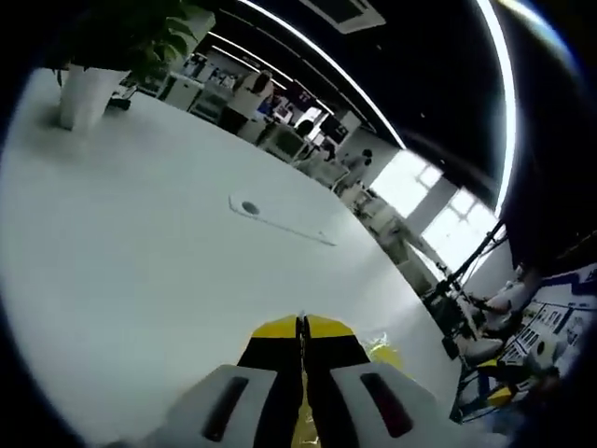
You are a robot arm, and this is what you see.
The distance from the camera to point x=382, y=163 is 212.4 inches.
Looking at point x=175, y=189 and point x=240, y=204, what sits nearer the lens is point x=175, y=189.
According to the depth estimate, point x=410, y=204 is 183.0 inches from the camera.
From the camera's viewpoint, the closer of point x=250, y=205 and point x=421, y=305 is point x=250, y=205.
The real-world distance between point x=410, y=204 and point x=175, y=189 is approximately 211.6 inches.
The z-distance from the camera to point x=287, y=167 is 37.2 inches.
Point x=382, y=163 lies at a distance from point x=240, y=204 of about 232.5 inches.
